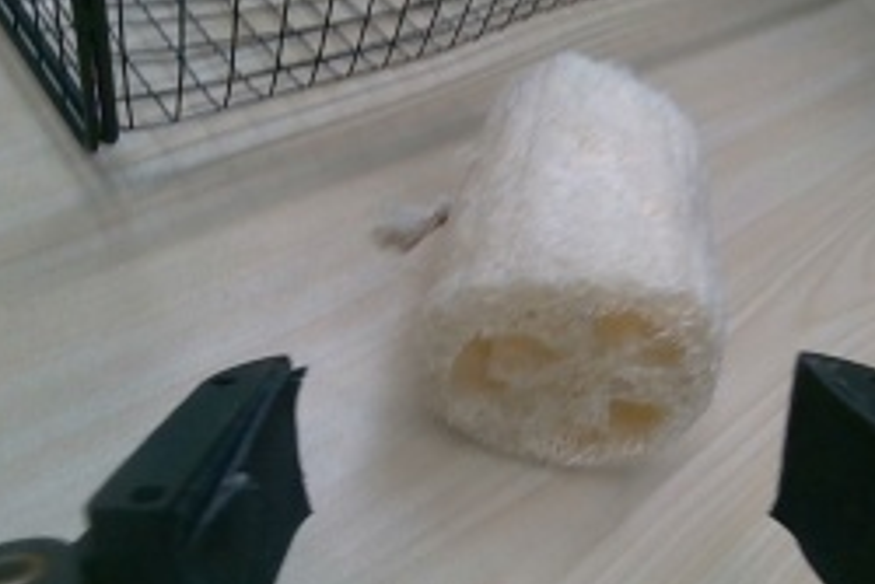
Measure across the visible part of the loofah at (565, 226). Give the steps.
Actual size ≈ 9.8 cm
Endpoints: (565, 54), (565, 466)
Size in pixels = 466 − 54 = 412 px
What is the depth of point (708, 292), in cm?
14.6
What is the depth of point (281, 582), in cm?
15.4
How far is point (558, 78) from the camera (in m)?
0.176
